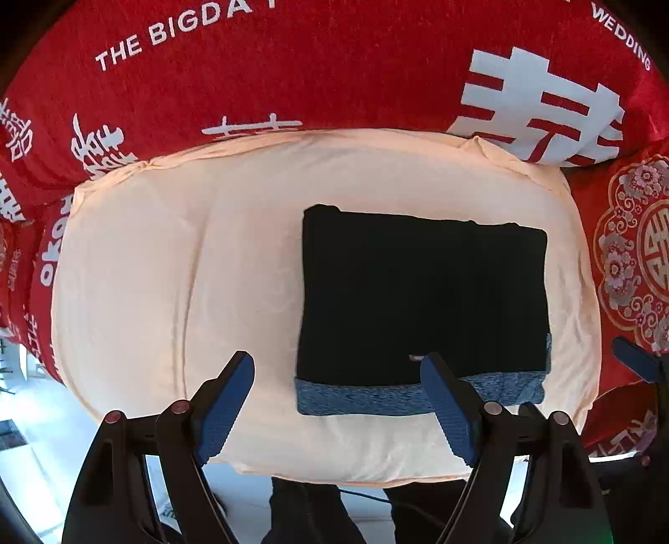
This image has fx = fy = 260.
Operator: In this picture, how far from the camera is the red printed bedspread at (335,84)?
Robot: roughly 251 mm
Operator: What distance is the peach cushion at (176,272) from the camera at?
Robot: roughly 342 mm
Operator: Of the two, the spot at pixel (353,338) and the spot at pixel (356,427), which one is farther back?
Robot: the spot at pixel (356,427)
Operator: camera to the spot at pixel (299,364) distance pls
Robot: roughly 247 mm
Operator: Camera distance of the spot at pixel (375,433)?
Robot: roughly 287 mm
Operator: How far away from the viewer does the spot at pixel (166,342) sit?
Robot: roughly 322 mm
